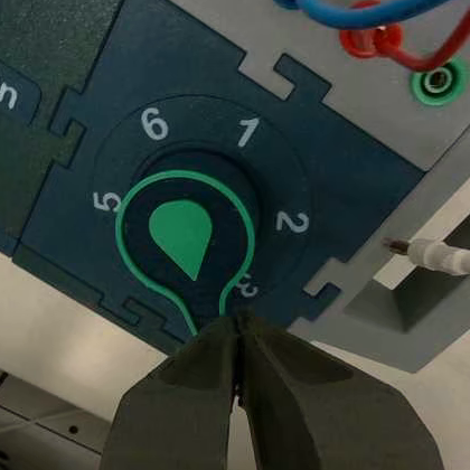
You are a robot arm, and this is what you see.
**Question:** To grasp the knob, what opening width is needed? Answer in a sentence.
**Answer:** That'd be about 0.05 meters.

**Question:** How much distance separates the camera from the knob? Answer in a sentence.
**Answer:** I'd estimate 0.14 meters.

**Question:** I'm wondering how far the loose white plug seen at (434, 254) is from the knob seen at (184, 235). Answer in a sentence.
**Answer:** That's roughly 0.07 meters.

